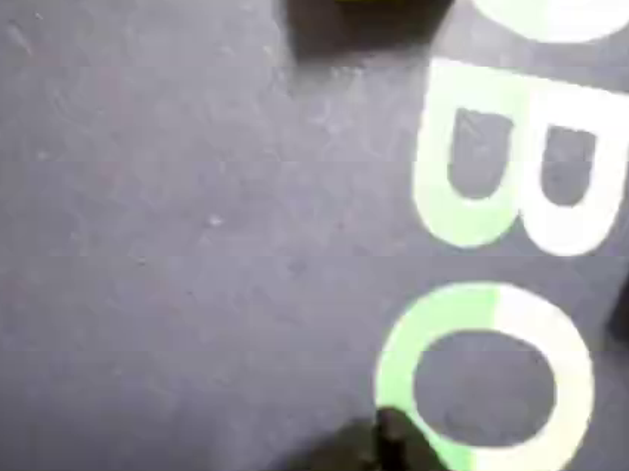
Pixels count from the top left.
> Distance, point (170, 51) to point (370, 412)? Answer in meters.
0.072 m
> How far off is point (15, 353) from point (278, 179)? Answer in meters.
0.052 m
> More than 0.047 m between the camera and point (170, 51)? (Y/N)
Y
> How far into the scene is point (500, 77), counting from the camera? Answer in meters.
0.092 m
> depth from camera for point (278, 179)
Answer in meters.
0.089 m
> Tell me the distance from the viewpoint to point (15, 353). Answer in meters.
0.085 m
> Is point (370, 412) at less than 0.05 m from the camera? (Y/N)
N
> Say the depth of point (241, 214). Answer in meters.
0.088 m
